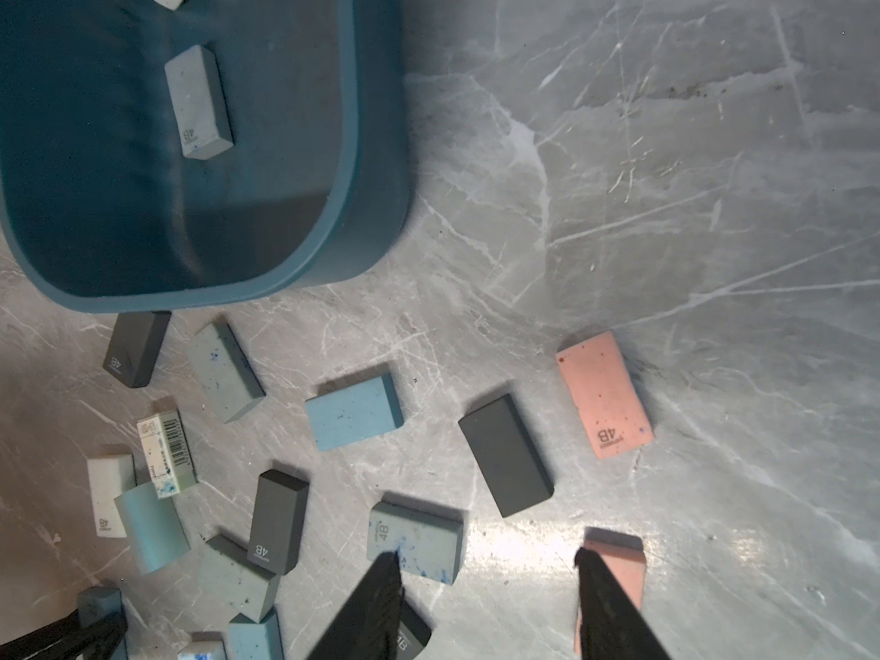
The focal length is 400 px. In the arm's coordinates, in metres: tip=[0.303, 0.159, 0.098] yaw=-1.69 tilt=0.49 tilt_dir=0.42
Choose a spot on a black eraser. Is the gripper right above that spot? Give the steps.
Black eraser: at (496, 432)
Where the gripper would land: (539, 465)
Error right in the picture: about -0.020 m
Error up in the picture: about 0.012 m
Picture right, in the arm's axes = (cos(yaw), sin(yaw)) = (cos(-1.69), sin(-1.69)) = (-0.119, -0.993)
Picture up, in the arm's axes = (-sin(yaw), cos(yaw)) = (0.993, -0.119)
Move = error right * picture right + error up * picture up = -0.020 * (-0.119, -0.993) + 0.012 * (0.993, -0.119) = (0.014, 0.018) m
New position = tip + move = (0.303, 0.159) + (0.014, 0.018) = (0.317, 0.177) m
Distance to move = sqrt(0.014^2 + 0.018^2) = 0.023 m
Lined up (within 0.02 m)? 0.023 >= 0.02, so no
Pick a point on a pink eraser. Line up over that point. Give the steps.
Pink eraser: at (594, 373)
Where the gripper would land: (539, 465)
Error right in the picture: about 0.022 m
Error up in the picture: about 0.038 m
Picture right, in the arm's axes = (cos(yaw), sin(yaw)) = (cos(-1.69), sin(-1.69)) = (-0.119, -0.993)
Picture up, in the arm's axes = (-sin(yaw), cos(yaw)) = (0.993, -0.119)
Move = error right * picture right + error up * picture up = 0.022 * (-0.119, -0.993) + 0.038 * (0.993, -0.119) = (0.035, -0.026) m
New position = tip + move = (0.303, 0.159) + (0.035, -0.026) = (0.338, 0.133) m
Distance to move = sqrt(0.035^2 + (-0.026)^2) = 0.044 m
Lined up before moving (within 0.02 m)? 0.044 >= 0.02, so no
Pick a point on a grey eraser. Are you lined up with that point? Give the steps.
Grey eraser: at (193, 75)
Where the gripper would land: (539, 465)
Error right in the picture: about -0.172 m
Error up in the picture: about 0.169 m
Picture right, in the arm's axes = (cos(yaw), sin(yaw)) = (cos(-1.69), sin(-1.69)) = (-0.119, -0.993)
Picture up, in the arm's axes = (-sin(yaw), cos(yaw)) = (0.993, -0.119)
Move = error right * picture right + error up * picture up = -0.172 * (-0.119, -0.993) + 0.169 * (0.993, -0.119) = (0.188, 0.151) m
New position = tip + move = (0.303, 0.159) + (0.188, 0.151) = (0.491, 0.310) m
Distance to move = sqrt(0.188^2 + 0.151^2) = 0.241 m
Lined up (within 0.02 m)? 0.241 >= 0.02, so no
